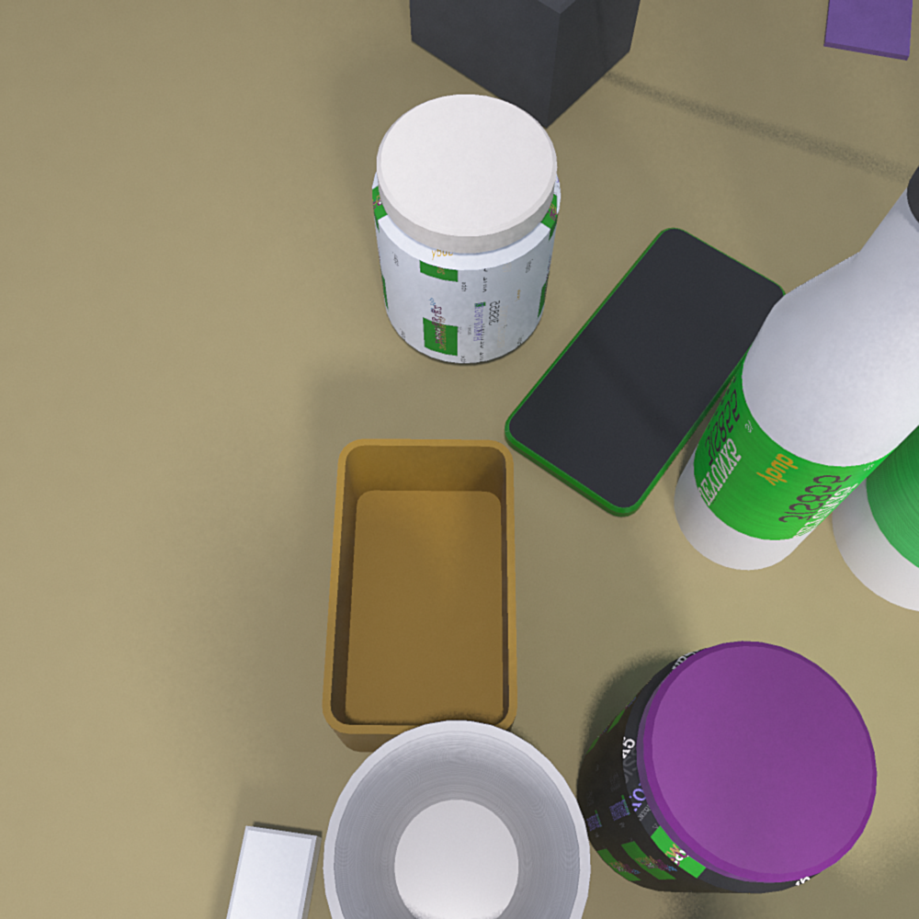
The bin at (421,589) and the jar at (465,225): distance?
Approx. 15.6 cm
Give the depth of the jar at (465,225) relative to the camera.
Approx. 37.8 cm
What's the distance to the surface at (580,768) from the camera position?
Approx. 38.6 cm
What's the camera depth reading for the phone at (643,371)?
Approx. 45.9 cm
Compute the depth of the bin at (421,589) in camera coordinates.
Approx. 42.0 cm
